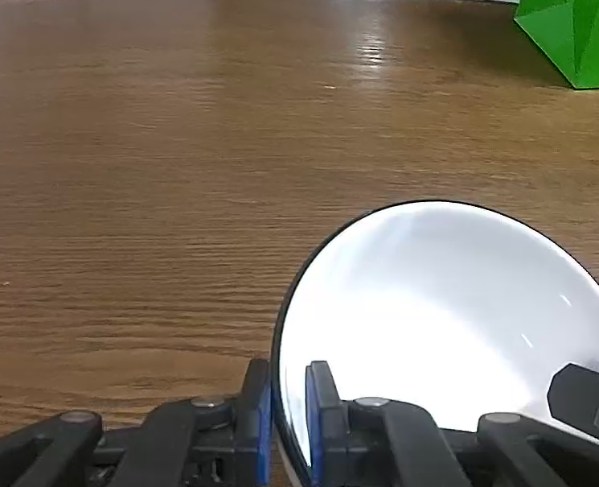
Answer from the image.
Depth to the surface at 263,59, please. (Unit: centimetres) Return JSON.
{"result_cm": 41.8}

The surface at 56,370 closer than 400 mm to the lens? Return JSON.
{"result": true}

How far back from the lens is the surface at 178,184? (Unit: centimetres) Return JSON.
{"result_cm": 33.7}

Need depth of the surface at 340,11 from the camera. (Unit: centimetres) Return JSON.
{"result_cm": 46.9}

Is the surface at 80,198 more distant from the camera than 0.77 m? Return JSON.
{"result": false}

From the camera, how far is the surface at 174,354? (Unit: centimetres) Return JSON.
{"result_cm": 26.9}

